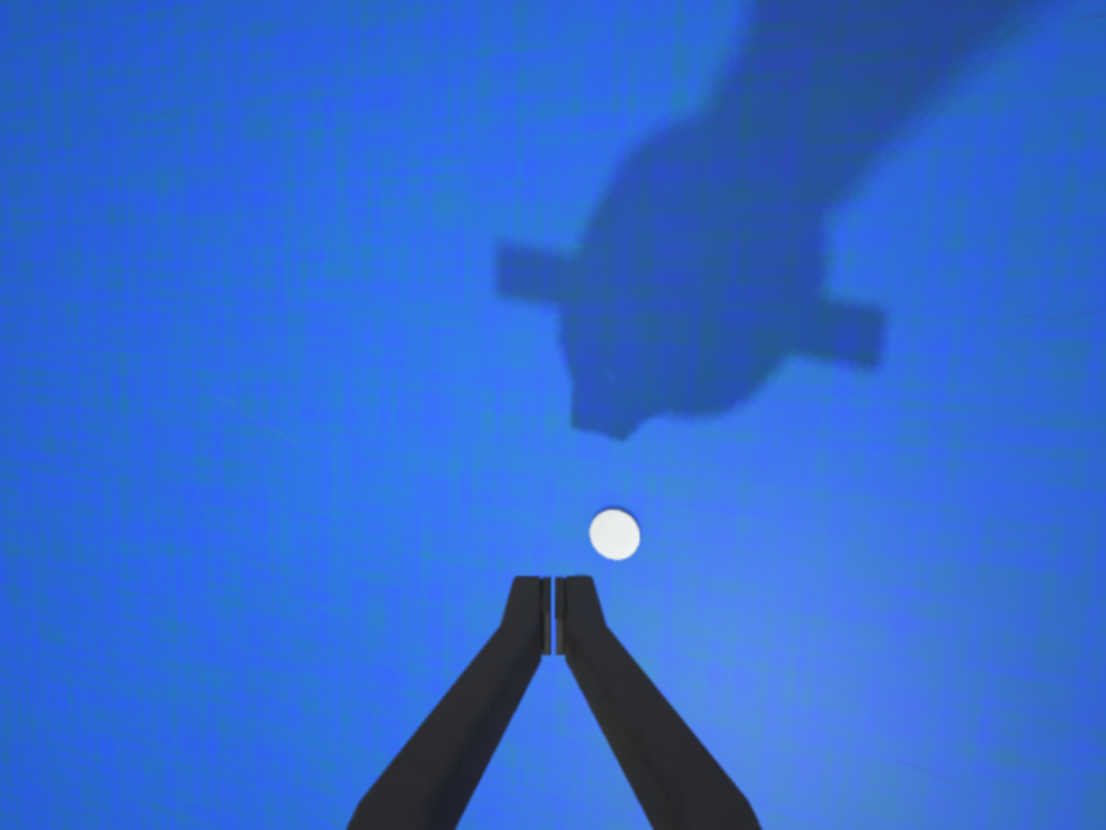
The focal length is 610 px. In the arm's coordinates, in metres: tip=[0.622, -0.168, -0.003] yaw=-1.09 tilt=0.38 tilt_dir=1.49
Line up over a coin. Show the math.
Coin: pixel (616, 533)
Where the gripper would land: (608, 528)
Gap right in the picture ≈ 0.002 m
Gap up in the picture ≈ -0.002 m
Picture right, in the arm's axes = (cos(yaw), sin(yaw)) = (cos(-1.09), sin(-1.09)) = (0.462, -0.887)
Picture up, in the arm's axes = (-sin(yaw), cos(yaw)) = (0.887, 0.462)
Move = gap right × picture right + gap up × picture up = 0.002 × (0.462, -0.887) + (-0.002) × (0.887, 0.462) = (-0.001, -0.003) m
Goal = tip + move = (0.622, -0.168) + (-0.001, -0.003) = (0.621, -0.171) m
Length of the move = √((-0.001)² + (-0.003)²) = 0.003 m
Lined up to begin with (within 0.02 m)? 0.003 < 0.02, so yes
